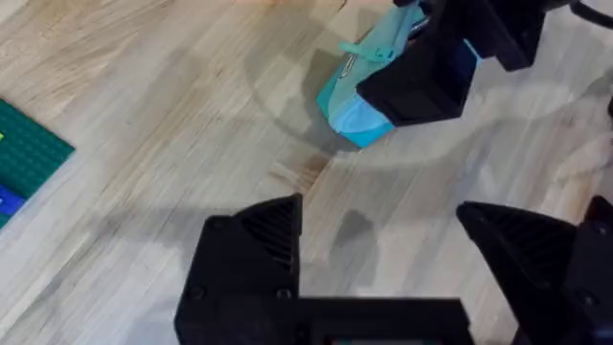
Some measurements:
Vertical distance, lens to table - 34.2 cm
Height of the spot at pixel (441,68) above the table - 17.7 cm
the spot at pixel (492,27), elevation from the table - 19.5 cm
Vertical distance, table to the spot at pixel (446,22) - 18.3 cm
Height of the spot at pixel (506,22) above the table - 20.0 cm
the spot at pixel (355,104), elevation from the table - 5.9 cm
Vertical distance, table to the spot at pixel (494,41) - 19.0 cm
